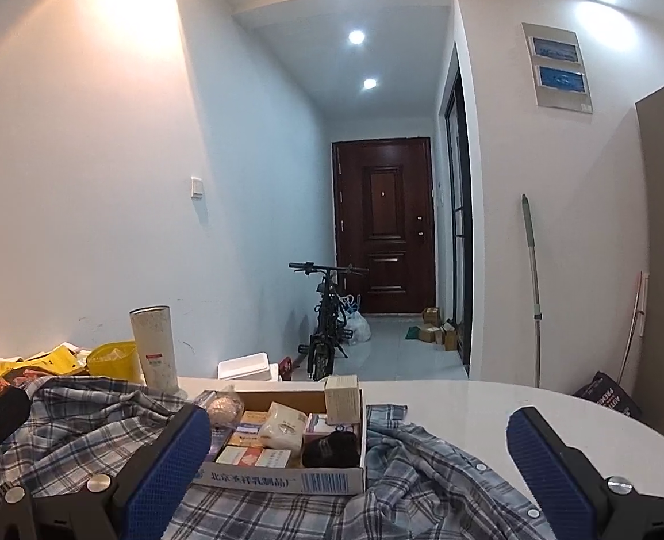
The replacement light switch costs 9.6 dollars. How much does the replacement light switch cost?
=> The replacement light switch costs 9.6 dollars.
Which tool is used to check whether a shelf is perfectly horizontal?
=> A spirit level
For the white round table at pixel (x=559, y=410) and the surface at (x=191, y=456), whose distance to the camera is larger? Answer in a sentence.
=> The white round table at pixel (x=559, y=410) sits farther back.
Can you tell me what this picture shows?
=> A gripper's view of a white table with a plaid cloth and a cardboard box of small items on it, with a bike in a hallway leading to a dark brown door behind.
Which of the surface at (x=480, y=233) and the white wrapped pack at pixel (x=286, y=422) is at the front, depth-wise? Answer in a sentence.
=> That's the white wrapped pack at pixel (x=286, y=422).
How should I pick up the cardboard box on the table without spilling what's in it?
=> Hold it from both sides and lift it slowly, keeping it level.
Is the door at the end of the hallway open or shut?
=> Shut
